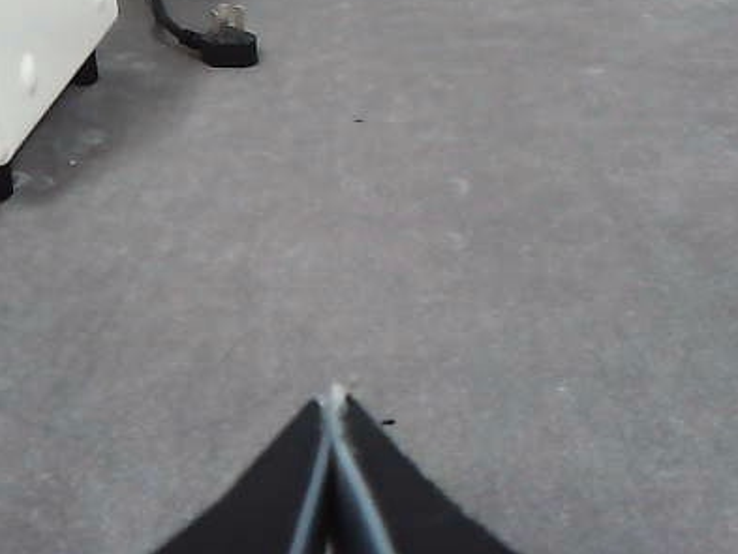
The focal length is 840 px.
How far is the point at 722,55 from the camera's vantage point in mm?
607

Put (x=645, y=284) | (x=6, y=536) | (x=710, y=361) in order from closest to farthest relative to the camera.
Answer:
(x=6, y=536) < (x=710, y=361) < (x=645, y=284)

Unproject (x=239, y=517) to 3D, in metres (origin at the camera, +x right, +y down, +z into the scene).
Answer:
(-0.014, 0.026, 0.091)

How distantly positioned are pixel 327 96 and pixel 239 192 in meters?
0.13

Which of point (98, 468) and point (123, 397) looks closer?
point (98, 468)

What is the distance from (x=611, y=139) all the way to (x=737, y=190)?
75mm

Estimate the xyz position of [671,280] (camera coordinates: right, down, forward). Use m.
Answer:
(0.132, 0.001, 0.376)

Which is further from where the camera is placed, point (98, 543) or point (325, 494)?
point (98, 543)

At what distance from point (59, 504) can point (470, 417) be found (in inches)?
5.44

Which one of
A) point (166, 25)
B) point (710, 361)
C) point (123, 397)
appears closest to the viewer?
point (123, 397)

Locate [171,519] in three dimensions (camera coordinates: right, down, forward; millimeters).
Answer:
(-60, 73, 257)

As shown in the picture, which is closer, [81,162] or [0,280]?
[0,280]

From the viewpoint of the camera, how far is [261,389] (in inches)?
12.01

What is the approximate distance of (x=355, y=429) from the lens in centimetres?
11.6

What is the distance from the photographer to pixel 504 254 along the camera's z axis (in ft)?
1.27

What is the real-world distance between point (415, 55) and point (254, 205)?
0.757ft

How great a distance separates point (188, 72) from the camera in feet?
1.77

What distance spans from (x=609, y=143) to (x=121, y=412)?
0.32 meters

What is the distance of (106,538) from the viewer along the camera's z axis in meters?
0.25

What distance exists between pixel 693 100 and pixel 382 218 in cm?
25.4

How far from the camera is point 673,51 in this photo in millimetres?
610

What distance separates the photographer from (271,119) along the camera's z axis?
491 mm

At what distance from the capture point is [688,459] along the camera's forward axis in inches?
11.42
